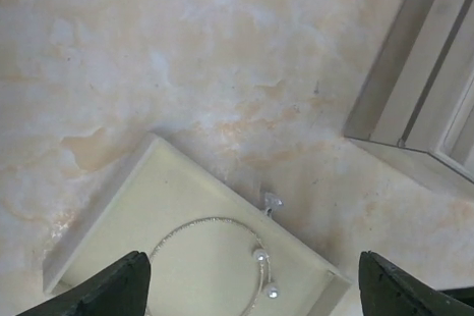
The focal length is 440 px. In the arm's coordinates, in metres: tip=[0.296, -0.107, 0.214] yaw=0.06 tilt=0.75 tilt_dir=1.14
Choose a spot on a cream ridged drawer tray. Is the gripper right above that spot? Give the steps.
Cream ridged drawer tray: at (163, 194)
Going straight down, the gripper lands at: (142, 168)
Error right in the picture ≈ 0.016 m
Error up in the picture ≈ -0.022 m
Picture right, in the arm's axes = (cos(yaw), sin(yaw)) = (cos(0.06), sin(0.06)) = (0.998, 0.060)
Picture up, in the arm's axes = (-sin(yaw), cos(yaw)) = (-0.060, 0.998)
Move = error right × picture right + error up × picture up = 0.016 × (0.998, 0.060) + (-0.022) × (-0.060, 0.998) = (0.017, -0.021) m
Goal = tip + move = (0.296, -0.107) + (0.017, -0.021) = (0.313, -0.128) m
Distance to move = √(0.017² + (-0.021)²) = 0.027 m
Lined up (within 0.02 m)? 0.027 ≥ 0.02, so no
